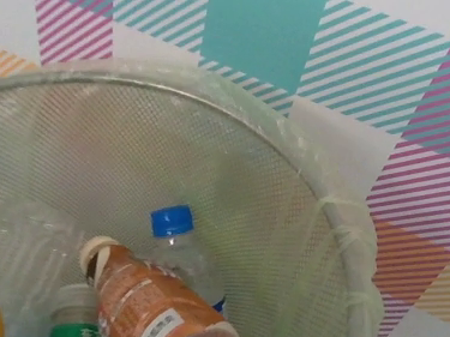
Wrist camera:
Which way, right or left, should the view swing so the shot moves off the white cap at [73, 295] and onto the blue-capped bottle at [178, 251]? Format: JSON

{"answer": "right"}

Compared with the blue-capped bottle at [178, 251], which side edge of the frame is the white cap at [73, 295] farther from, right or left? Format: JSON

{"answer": "right"}

